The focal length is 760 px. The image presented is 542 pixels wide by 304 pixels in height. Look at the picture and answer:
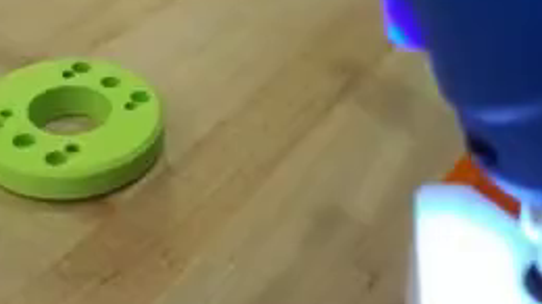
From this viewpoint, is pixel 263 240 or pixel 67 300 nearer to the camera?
pixel 67 300

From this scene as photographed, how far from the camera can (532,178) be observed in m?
0.129

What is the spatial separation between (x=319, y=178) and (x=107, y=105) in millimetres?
114

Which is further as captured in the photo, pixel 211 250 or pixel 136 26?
pixel 136 26

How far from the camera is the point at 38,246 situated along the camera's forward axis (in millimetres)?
352

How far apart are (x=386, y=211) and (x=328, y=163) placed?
43 mm

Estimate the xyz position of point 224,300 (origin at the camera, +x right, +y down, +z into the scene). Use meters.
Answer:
(-0.019, 0.064, 0.338)

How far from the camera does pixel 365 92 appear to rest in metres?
0.457

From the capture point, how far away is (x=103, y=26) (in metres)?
0.480

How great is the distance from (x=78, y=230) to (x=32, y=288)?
3.4 cm

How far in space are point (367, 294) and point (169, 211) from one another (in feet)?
0.334

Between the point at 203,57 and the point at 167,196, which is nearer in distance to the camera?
the point at 167,196

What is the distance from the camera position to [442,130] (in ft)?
1.436

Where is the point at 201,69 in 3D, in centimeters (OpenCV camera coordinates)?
(-4.0, -4.9, 45.8)

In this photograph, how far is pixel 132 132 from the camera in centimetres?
38.1

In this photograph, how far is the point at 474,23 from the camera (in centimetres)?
11.6

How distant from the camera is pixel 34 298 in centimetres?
33.2

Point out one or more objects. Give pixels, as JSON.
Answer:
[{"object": "green ring", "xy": [63, 128]}]
